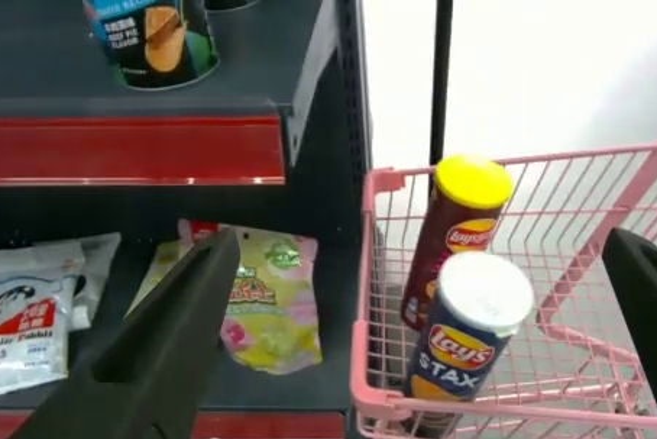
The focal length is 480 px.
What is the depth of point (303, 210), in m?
0.730
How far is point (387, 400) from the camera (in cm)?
37.1
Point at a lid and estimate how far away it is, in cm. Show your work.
Pixel: (472, 178)
Opposite edges: (436, 181), (511, 181)
Size in the image = 511 - 436 = 75 px
Physical size ≈ 6.8 cm
Depth = focal length · physical size / size in the image = 480 · 6.8 / 75 = 43.5 cm
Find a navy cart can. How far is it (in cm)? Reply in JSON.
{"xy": [485, 296], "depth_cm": 33.0}
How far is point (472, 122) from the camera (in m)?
2.040
